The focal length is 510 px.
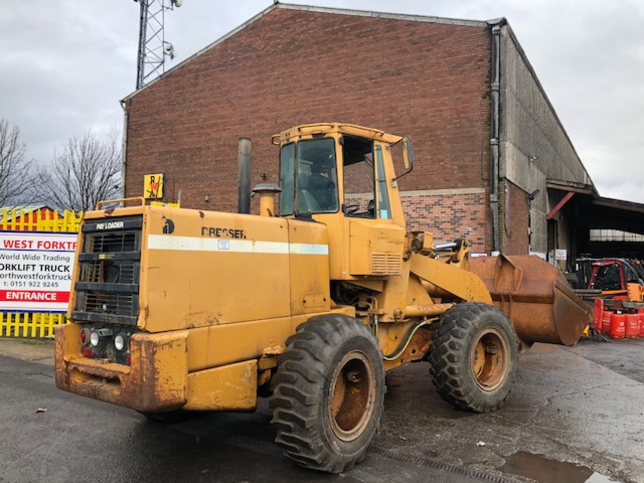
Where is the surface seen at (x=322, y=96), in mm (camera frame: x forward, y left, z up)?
(18000, -30, 5094)

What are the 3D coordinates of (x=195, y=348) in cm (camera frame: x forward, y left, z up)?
(382, 94, -80)

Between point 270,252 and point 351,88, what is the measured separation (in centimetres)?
1414

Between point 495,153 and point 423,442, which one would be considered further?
point 495,153

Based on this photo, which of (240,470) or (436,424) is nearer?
(240,470)

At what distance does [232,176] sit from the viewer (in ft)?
65.0

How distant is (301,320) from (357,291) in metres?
1.17

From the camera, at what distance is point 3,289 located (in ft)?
33.2

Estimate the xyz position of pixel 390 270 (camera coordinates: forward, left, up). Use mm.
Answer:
(5363, -723, -308)

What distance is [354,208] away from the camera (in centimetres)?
534

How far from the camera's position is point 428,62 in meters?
16.2

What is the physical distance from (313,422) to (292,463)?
0.74 meters

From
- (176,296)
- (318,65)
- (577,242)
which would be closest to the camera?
(176,296)

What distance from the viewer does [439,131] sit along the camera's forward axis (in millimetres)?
15906

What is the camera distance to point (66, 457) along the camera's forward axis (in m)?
4.63

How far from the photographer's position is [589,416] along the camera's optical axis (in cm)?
600

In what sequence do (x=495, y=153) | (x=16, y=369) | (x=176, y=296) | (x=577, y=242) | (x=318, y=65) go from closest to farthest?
(x=176, y=296) → (x=16, y=369) → (x=495, y=153) → (x=318, y=65) → (x=577, y=242)

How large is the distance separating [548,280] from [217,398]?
5.29 metres

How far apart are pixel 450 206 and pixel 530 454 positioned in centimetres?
1151

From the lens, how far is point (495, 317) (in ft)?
20.5

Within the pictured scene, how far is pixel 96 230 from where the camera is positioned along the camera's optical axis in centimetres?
432

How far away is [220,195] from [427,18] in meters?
9.79
